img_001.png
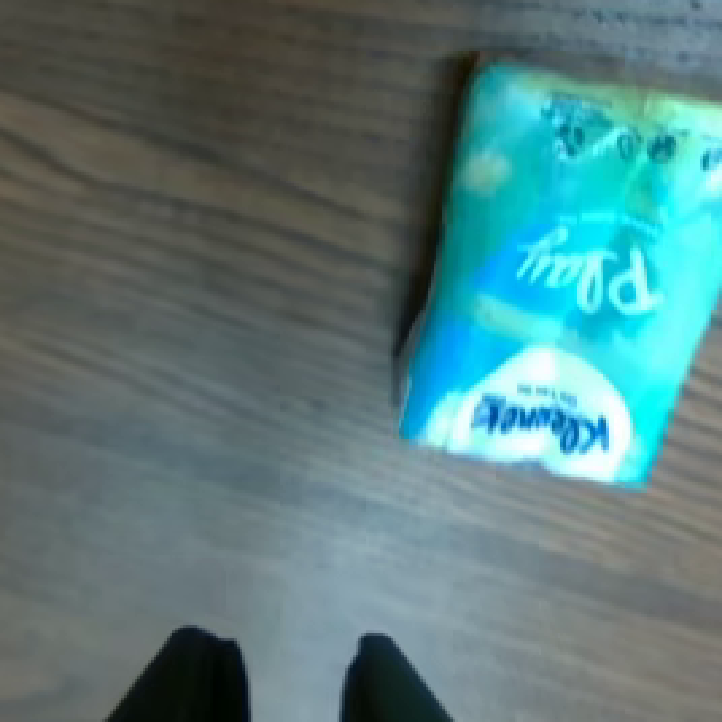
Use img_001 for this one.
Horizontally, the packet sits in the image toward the right.
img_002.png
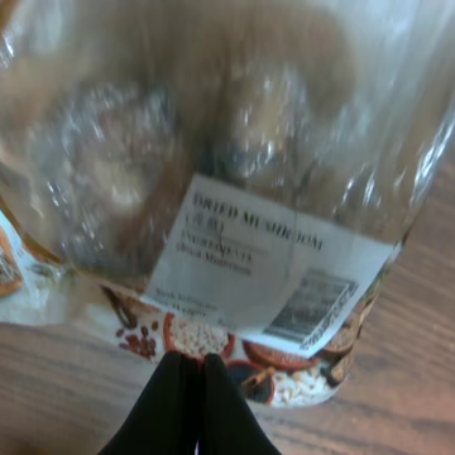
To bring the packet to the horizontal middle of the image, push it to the right.
